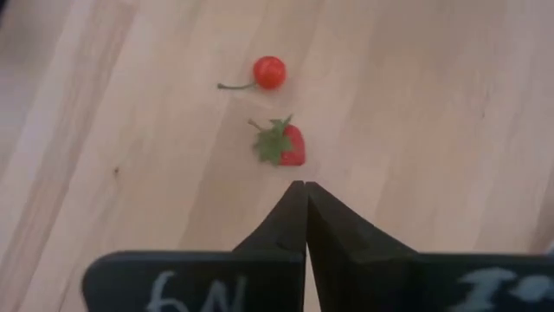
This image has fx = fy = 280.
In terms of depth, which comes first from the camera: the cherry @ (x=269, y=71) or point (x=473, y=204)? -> cherry @ (x=269, y=71)
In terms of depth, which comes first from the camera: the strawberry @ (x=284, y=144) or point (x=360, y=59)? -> strawberry @ (x=284, y=144)
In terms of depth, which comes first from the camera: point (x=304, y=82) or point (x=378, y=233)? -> point (x=378, y=233)
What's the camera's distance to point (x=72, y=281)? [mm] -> 210
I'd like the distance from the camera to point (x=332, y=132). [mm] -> 234
